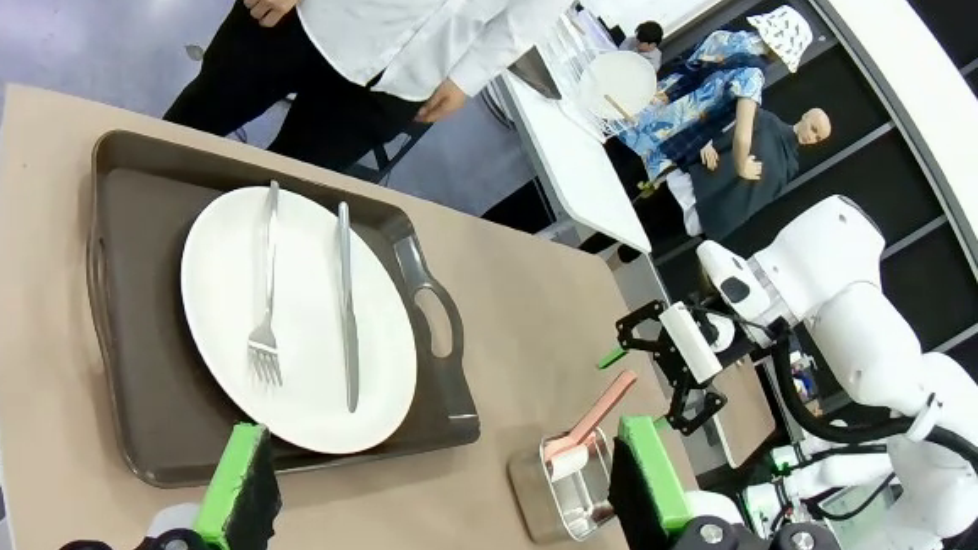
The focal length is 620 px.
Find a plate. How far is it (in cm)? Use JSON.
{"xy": [303, 410], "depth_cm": 48.4}
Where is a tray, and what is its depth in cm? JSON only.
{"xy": [175, 417], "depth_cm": 40.4}
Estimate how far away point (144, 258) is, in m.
0.446
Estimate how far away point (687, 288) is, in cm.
490.3
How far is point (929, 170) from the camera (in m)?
3.199
